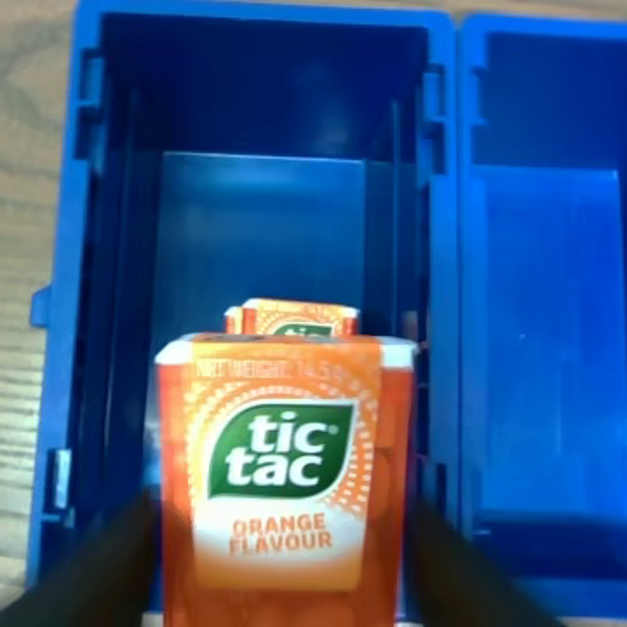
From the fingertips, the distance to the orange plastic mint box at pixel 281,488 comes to 0.009 m.
